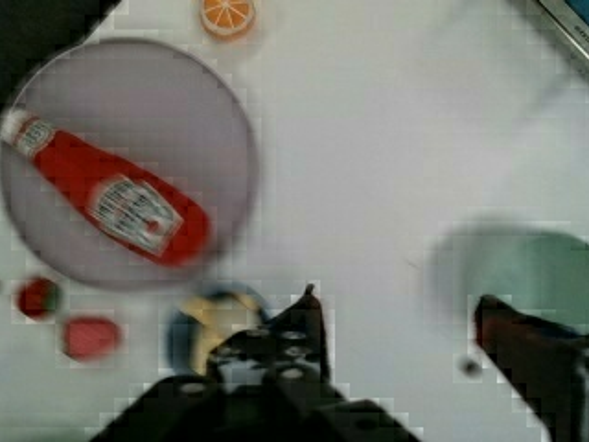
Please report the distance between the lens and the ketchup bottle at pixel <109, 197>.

Approx. 52.1 centimeters.

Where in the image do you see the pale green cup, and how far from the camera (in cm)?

<529, 271>, 58.5 centimeters

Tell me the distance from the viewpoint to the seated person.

Not in this picture.

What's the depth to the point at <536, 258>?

Approx. 58.4 centimeters.

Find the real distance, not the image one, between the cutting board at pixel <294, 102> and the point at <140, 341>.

Not visible.

